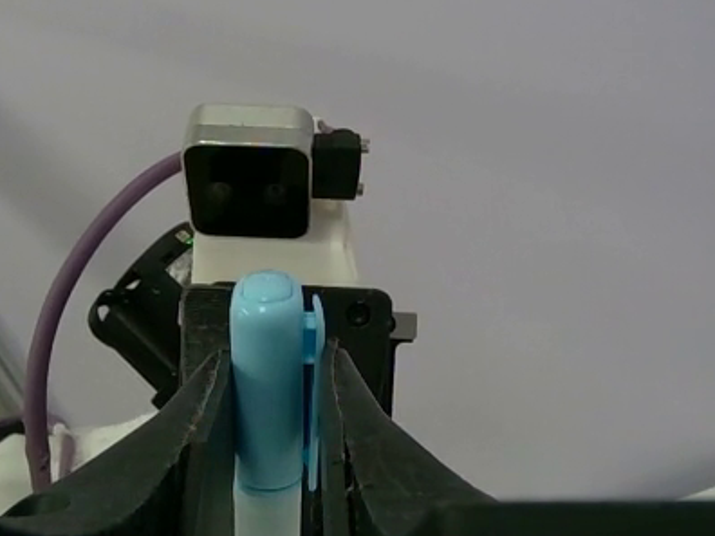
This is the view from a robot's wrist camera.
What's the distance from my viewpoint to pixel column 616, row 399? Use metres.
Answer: about 0.676 metres
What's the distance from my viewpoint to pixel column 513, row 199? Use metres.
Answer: about 0.631 metres
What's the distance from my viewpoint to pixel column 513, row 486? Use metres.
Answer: about 0.714 metres
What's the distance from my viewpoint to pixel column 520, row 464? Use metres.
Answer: about 0.706 metres
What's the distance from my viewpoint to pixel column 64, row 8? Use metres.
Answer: about 0.621 metres
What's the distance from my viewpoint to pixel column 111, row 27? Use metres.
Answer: about 0.622 metres
